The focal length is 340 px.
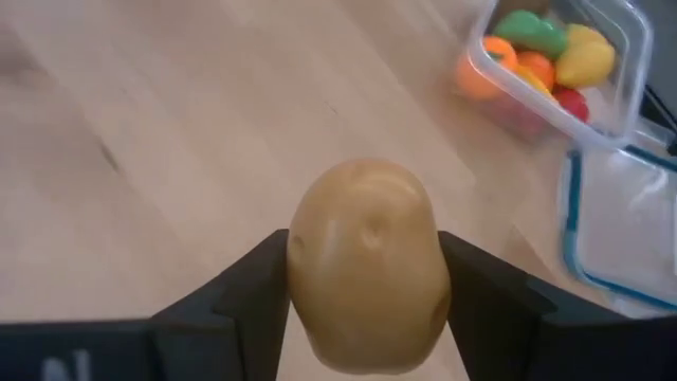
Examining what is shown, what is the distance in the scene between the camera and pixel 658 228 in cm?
35.2

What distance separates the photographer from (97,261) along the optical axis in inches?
9.27

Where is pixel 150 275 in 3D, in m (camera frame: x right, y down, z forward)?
(-0.132, 0.062, 0.241)

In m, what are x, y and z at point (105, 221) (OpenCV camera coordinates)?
(-0.165, 0.024, 0.241)

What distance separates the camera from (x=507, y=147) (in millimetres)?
336

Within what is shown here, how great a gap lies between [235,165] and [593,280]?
1.136 feet

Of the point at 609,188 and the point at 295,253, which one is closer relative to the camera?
the point at 295,253

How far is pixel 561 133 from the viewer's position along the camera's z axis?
35.5cm

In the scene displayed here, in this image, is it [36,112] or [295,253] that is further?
[36,112]

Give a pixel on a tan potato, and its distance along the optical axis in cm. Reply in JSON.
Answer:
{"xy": [365, 262], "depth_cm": 7.8}

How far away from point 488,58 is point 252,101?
0.642 feet

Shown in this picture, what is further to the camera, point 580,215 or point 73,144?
point 580,215

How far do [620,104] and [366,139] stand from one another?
267 mm

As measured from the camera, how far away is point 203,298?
0.200ft

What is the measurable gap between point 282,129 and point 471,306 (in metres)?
0.230

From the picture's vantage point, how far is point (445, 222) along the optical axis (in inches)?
11.95

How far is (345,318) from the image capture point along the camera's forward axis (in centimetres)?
8.1

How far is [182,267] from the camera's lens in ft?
0.811
